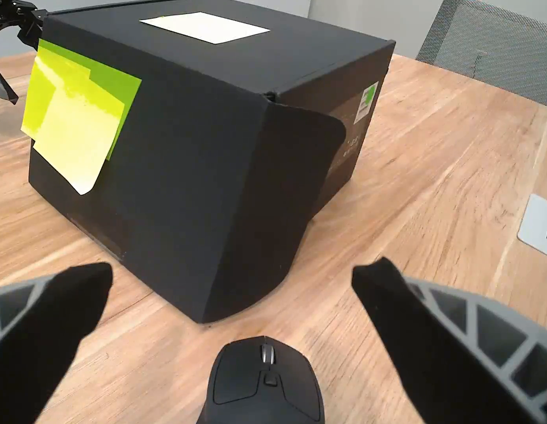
- Tell me the distance from the camera to the spot at 258,207. Answer in a sentence.
- Along the camera's viewing axis, the spot at 258,207 is 226 mm out.
- Tell me the distance from the camera to the spot at 484,220. Answer in a sentence.
- Along the camera's viewing axis, the spot at 484,220 is 412 mm out.
- Tell me the distance from the camera to the spot at 455,410. Answer in a sentence.
- Along the camera's viewing axis, the spot at 455,410 is 73 mm out.
- Tell me the distance from the camera to the spot at 420,86. Answer in a sentence.
- Along the camera's viewing axis, the spot at 420,86 is 745 mm out.
- Tell me the distance from the camera to the spot at 402,391. Answer in a sentence.
- Along the camera's viewing axis, the spot at 402,391 is 247 mm out.
